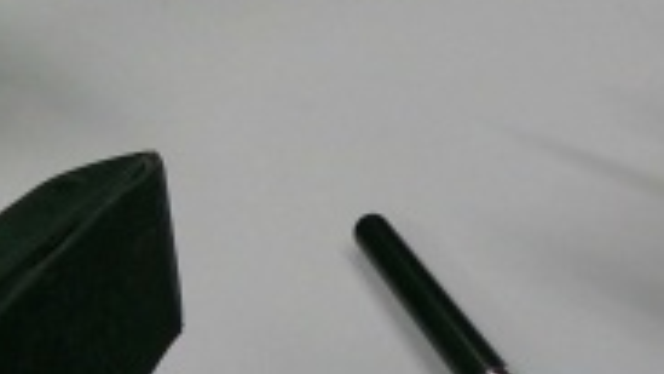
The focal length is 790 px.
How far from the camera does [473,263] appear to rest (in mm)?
229

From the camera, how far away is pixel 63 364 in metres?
0.07

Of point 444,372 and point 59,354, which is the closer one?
point 59,354

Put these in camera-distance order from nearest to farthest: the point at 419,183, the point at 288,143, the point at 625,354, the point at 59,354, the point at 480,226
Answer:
the point at 59,354
the point at 625,354
the point at 480,226
the point at 419,183
the point at 288,143

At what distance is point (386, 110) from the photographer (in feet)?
0.99

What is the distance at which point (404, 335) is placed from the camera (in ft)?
0.71

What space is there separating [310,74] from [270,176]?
6.7cm

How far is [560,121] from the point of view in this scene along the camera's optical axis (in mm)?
272

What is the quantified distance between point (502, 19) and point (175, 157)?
148mm

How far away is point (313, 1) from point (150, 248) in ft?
1.05

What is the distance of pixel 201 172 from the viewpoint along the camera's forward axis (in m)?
0.30

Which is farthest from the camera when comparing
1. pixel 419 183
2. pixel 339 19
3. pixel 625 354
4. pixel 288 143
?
pixel 339 19

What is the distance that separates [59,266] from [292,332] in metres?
0.16

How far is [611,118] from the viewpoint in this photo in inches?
10.49

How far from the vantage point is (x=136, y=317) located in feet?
0.27

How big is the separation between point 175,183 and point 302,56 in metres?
0.09

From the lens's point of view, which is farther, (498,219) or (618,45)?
(618,45)

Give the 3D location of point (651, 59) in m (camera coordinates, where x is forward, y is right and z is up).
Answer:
(0.290, 0.124, 0.050)

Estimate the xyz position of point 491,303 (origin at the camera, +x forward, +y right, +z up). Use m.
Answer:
(0.216, 0.044, -0.032)

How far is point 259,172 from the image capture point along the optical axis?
0.947 ft

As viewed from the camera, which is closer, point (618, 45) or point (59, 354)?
point (59, 354)

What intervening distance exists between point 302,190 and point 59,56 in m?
0.18

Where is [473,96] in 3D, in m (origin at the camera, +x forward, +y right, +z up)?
(0.296, 0.054, 0.035)
